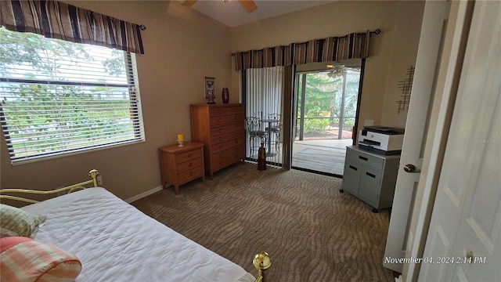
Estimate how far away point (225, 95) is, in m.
3.783
